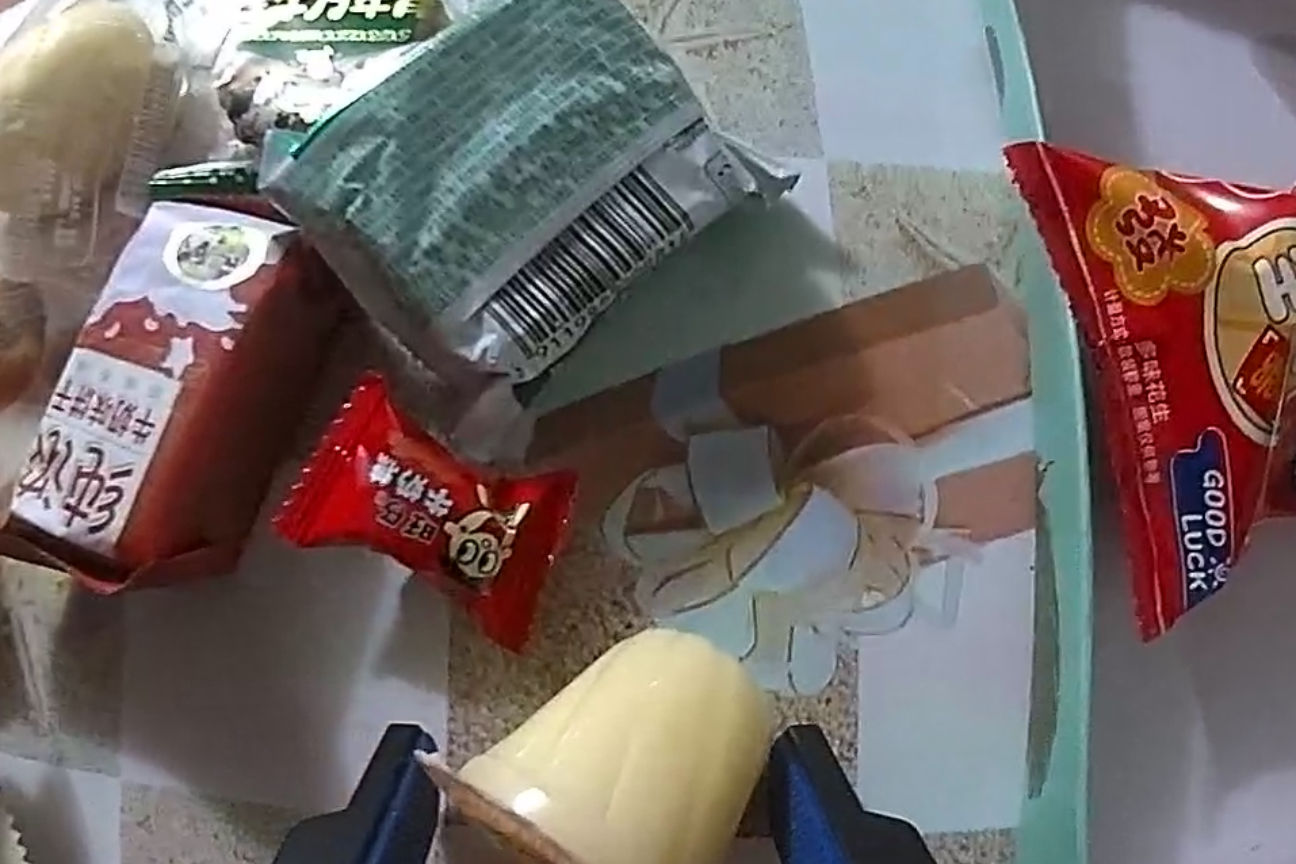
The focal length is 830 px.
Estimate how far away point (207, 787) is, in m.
0.135
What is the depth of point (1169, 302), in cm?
9.8
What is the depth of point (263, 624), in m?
0.139
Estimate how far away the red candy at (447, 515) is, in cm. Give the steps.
Physical size ≈ 4.2 cm
Endpoints: (313, 449), (552, 568)
Size in pixels = √((552 − 313)² + (568 − 449)²) = 267 px
Distance = focal length × physical size / size in pixels = 830 × 4.2 / 267 = 13.1 cm
